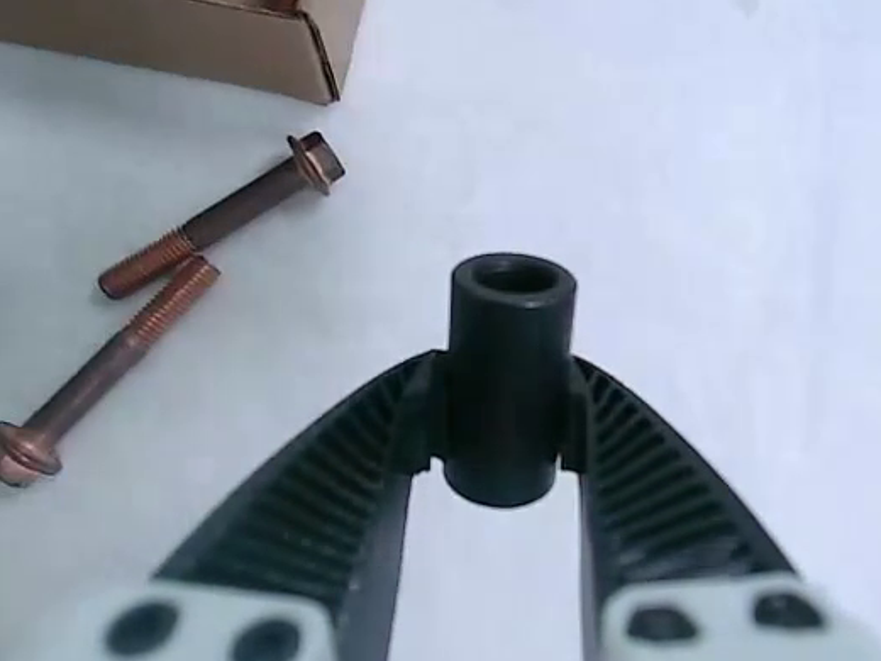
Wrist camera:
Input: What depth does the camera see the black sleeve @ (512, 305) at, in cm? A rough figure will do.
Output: Roughly 11 cm.
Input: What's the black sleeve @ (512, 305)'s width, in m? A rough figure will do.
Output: Probably around 0.02 m.
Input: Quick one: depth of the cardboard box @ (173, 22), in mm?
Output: Roughly 202 mm.
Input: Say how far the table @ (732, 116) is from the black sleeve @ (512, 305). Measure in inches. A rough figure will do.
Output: Straight line: 6 in.
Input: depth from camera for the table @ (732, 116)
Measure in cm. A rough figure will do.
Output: Roughly 25 cm.
